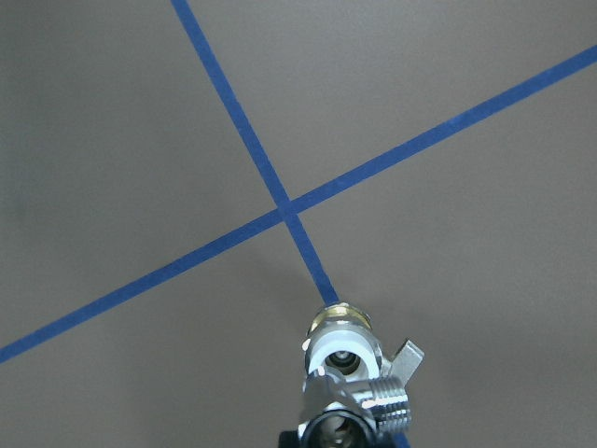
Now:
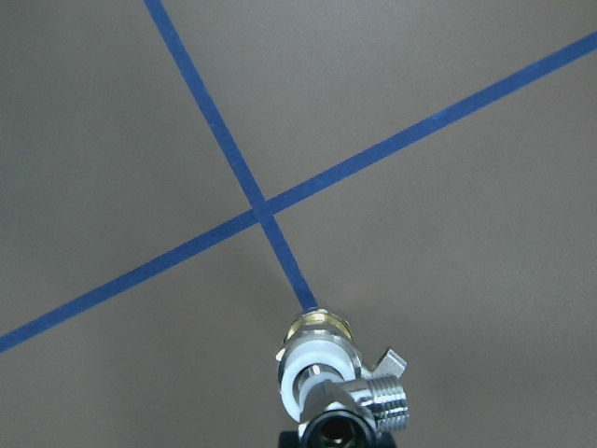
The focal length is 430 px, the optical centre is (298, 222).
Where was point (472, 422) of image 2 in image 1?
[486, 411]
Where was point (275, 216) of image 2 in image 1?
[299, 215]
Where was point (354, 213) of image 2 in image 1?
[374, 212]
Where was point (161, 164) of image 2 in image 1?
[192, 166]
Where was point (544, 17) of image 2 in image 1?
[557, 25]
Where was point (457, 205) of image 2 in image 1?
[473, 205]
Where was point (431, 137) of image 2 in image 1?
[448, 141]
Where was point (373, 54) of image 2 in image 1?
[393, 62]
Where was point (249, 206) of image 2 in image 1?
[275, 206]
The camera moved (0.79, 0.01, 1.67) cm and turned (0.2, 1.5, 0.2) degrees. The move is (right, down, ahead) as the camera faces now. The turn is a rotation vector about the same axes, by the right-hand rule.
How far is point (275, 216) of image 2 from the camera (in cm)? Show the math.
Same point in image 1: (299, 215)
Lens distortion: small
With the camera's turn undone = (299, 215) rotated by (-0.2, -1.5, -0.2) degrees = (288, 217)
Parallax in x = 288 - 275 = 13 px
Pixels from centre = 288 - 298 = -10 px
Depth = (focal length * move right - pixels from centre * move ahead) / parallax = (430 * 0.79 - (-10) * 1.67) / 13 = (339.7 - (-16.7)) / 13 = 356.4 / 13 = 27.4 cm
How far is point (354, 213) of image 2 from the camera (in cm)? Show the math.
Same point in image 1: (374, 212)
Lens distortion: small
With the camera's turn undone = (374, 212) rotated by (-0.2, -1.5, -0.2) degrees = (362, 213)
Parallax in x = 362 - 354 = 8 px, too small to triangulate
Depth by eye ~ 27.6 cm
